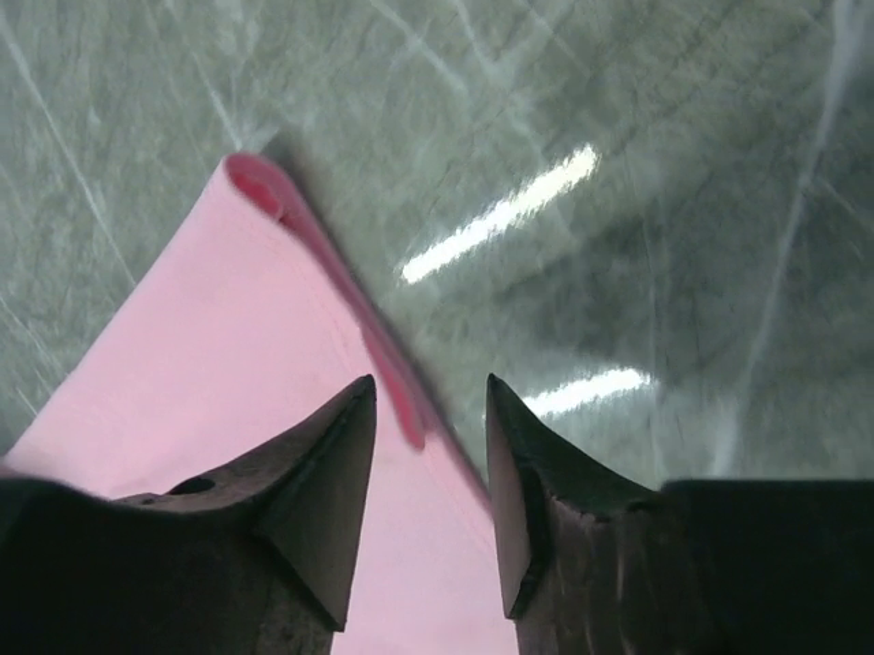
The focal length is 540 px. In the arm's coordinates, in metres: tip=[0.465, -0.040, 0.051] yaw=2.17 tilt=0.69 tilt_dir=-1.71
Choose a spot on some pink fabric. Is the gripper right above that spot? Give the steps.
Pink fabric: pixel (247, 326)
Where the gripper would land: (478, 350)
Gap right in the image ≈ -0.105 m
Gap up in the image ≈ -0.014 m, after correcting for the viewing angle (in raw pixels, the point is above the landing spot)
Image right, in the arm's axes = (cos(yaw), sin(yaw)) = (cos(2.17), sin(2.17)) = (-0.564, 0.826)
Image up, in the arm's axes = (-sin(yaw), cos(yaw)) = (-0.826, -0.564)
Move = gap right × image right + gap up × image up = -0.105 × (-0.564, 0.826) + (-0.014) × (-0.826, -0.564) = (0.071, -0.079) m
Target = tip + move = (0.465, -0.040) + (0.071, -0.079) = (0.536, -0.119) m
Distance to move = √(0.071² + (-0.079)²) = 0.106 m
Lined up (within 0.02 m)? 0.106 ≥ 0.02, so no
